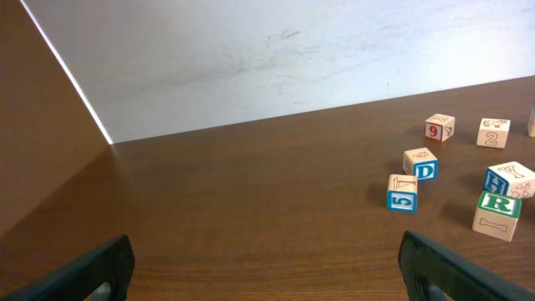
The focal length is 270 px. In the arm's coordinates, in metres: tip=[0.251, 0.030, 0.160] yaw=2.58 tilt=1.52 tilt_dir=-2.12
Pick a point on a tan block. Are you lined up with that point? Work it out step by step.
Tan block: pixel (493, 134)
Where the gripper would land if it went straight down: below the picture
Gap right in the picture ≈ 0.280 m
Gap up in the picture ≈ 0.261 m
Picture right, in the arm's axes = (cos(yaw), sin(yaw)) = (cos(2.58), sin(2.58)) = (-0.846, 0.533)
Picture up, in the arm's axes = (-sin(yaw), cos(yaw)) = (-0.533, -0.846)
Move = gap right × picture right + gap up × picture up = 0.280 × (-0.846, 0.533) + 0.261 × (-0.533, -0.846) = (-0.376, -0.072) m
Goal = tip + move = (0.251, 0.030) + (-0.376, -0.072) = (-0.125, -0.042) m
Length of the move = √((-0.376)² + (-0.072)²) = 0.383 m
Lined up (within 0.02 m)? 0.383 ≥ 0.02, so no
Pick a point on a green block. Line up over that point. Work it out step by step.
Green block: pixel (504, 205)
Where the gripper would land if it went straight down: below the picture
Gap right in the picture ≈ 0.199 m
Gap up in the picture ≈ 0.131 m
Picture right, in the arm's axes = (cos(yaw), sin(yaw)) = (cos(2.58), sin(2.58)) = (-0.846, 0.533)
Picture up, in the arm's axes = (-sin(yaw), cos(yaw)) = (-0.533, -0.846)
Move = gap right × picture right + gap up × picture up = 0.199 × (-0.846, 0.533) + 0.131 × (-0.533, -0.846) = (-0.238, -0.005) m
Goal = tip + move = (0.251, 0.030) + (-0.238, -0.005) = (0.013, 0.025) m
Length of the move = √((-0.238)² + (-0.005)²) = 0.238 m
Already lined up (within 0.02 m)? 0.238 ≥ 0.02, so no
